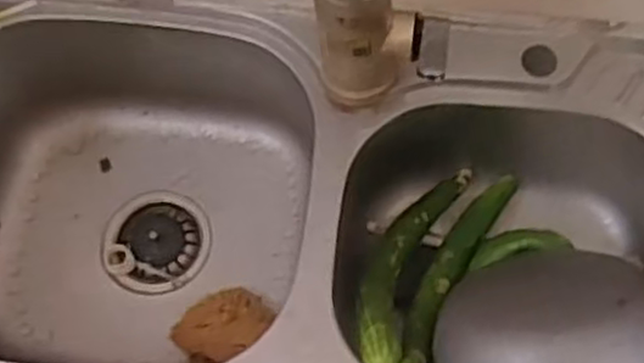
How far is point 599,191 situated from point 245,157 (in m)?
0.368

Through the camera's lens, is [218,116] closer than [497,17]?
No

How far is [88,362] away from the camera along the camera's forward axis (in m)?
0.775

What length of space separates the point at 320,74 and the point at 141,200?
26.6 centimetres

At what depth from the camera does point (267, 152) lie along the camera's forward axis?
0.840 metres

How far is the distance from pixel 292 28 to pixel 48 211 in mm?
319

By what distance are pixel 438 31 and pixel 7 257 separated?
1.583 ft

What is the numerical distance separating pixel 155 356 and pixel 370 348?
255 millimetres

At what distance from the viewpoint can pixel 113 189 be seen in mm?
856

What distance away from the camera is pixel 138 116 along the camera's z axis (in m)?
0.874

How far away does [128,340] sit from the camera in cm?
78.4

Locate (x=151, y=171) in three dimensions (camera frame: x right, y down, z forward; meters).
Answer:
(-0.173, -0.010, 0.860)

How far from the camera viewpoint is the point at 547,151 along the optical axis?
838 millimetres

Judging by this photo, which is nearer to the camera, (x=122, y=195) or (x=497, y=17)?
(x=497, y=17)

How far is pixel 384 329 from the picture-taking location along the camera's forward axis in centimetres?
62.7

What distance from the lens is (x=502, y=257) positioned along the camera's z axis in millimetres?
728

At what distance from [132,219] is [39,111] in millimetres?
147

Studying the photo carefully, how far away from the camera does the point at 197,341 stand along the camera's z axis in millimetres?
747

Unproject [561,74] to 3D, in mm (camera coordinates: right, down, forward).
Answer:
(207, -92, 687)

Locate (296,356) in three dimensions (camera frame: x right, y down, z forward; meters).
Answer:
(-0.019, 0.135, 0.622)
